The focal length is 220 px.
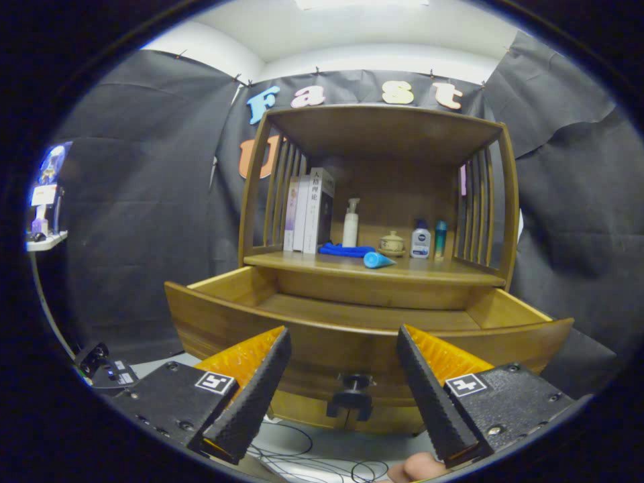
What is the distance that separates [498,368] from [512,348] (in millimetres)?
129

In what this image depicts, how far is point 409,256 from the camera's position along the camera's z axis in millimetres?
619

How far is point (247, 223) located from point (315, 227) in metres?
0.195

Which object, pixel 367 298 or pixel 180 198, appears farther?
pixel 180 198

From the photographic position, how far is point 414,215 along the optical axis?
0.620m

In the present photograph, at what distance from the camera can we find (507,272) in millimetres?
270

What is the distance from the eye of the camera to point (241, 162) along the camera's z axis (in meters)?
1.119

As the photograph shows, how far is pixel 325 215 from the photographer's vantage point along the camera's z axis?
0.622m

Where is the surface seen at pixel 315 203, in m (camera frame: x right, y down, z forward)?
(-0.018, -0.114, 0.564)

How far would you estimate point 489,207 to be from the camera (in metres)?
0.388

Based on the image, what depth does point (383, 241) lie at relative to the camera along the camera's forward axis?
0.598m

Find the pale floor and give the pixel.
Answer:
(344, 446)

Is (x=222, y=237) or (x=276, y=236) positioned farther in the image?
(x=222, y=237)

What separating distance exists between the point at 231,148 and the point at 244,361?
1350 mm

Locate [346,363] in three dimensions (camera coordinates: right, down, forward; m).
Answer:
(0.017, 0.120, 0.157)

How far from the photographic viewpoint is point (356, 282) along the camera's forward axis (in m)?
0.447

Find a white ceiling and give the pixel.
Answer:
(357, 30)

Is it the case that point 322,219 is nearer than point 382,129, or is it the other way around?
point 382,129

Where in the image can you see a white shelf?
[45, 241]

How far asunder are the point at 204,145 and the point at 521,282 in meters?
1.820
